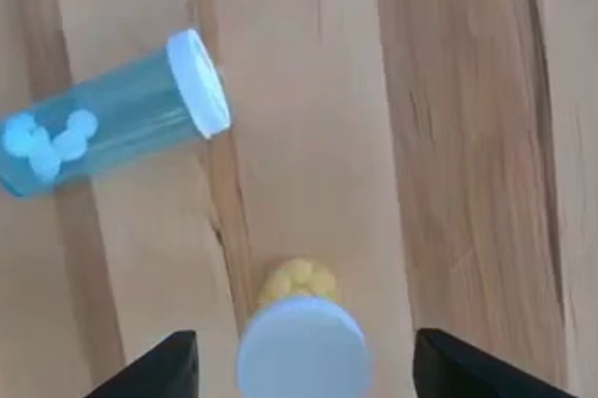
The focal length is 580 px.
Along its own axes, the gripper should go toward the blue bottle located at (106, 113) by 52 mm to the left and 36 mm up.
Lining the jaws up with the yellow bottle located at (301, 375) requires a translation of 3 mm to the left and 6 mm down.
The remaining forward travel before the fingers are even with the blue bottle located at (106, 113) is 65 mm.
